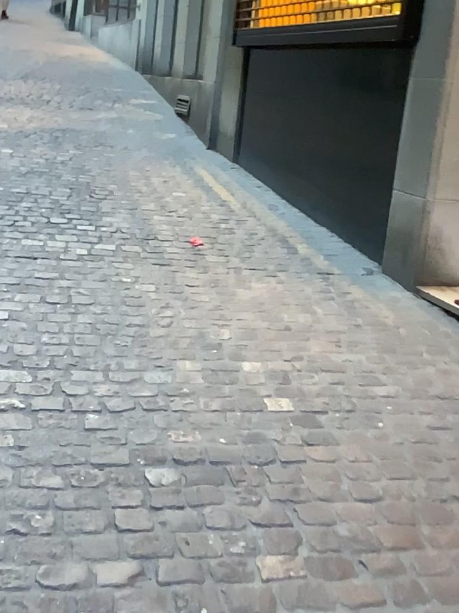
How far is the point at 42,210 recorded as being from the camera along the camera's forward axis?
491 cm

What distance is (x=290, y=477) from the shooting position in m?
2.50

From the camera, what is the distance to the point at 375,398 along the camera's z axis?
3.06 m

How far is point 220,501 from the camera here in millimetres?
2349

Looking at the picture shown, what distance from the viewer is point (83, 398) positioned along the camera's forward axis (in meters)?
2.83

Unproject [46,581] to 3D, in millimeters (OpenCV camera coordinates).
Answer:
(-358, 538, 1971)

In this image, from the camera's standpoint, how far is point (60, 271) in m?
3.99

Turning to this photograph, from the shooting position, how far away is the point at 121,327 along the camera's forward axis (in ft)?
11.3

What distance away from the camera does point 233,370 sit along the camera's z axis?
3173 millimetres

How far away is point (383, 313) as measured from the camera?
154 inches
